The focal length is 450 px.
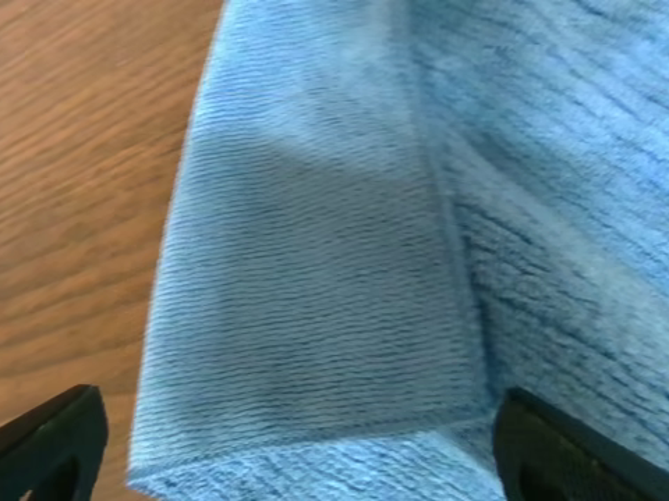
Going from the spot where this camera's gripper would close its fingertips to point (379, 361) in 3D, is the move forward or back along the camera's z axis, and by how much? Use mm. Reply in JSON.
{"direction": "forward", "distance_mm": 36}

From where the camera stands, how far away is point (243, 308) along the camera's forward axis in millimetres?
142

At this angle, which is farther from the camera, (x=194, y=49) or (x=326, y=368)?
(x=194, y=49)

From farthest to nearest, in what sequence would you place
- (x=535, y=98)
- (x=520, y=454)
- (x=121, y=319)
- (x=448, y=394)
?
(x=121, y=319) > (x=535, y=98) > (x=448, y=394) > (x=520, y=454)

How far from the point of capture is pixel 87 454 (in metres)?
0.085

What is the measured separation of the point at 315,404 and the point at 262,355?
0.022 metres

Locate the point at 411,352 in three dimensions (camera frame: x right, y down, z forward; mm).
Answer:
(21, 29, 129)

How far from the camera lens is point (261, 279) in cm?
14.3

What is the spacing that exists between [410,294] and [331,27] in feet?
0.298

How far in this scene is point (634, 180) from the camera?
5.43 inches

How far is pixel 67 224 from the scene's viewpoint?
0.177 m

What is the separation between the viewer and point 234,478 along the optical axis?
140mm

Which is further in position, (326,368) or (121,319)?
(121,319)

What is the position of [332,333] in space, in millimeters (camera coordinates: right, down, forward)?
(-1, 25, 136)

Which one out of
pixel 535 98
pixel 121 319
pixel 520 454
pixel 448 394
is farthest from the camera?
pixel 121 319

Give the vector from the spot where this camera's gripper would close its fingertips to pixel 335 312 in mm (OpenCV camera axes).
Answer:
(9, -15, 42)

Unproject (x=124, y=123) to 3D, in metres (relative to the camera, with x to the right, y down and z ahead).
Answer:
(-0.086, -0.052, 0.179)

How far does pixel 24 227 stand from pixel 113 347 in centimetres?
6.8

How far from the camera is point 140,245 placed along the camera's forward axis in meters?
0.169

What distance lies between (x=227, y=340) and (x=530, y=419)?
89 millimetres

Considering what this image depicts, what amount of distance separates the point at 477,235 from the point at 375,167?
0.118 feet

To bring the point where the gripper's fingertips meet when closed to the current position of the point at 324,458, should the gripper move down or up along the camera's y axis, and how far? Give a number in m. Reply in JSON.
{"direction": "down", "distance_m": 0.030}

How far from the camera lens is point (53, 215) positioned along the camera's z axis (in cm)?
17.9

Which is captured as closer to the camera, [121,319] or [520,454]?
[520,454]

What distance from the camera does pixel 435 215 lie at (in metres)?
0.136

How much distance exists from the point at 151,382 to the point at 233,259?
0.047m

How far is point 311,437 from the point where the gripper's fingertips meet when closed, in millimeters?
43
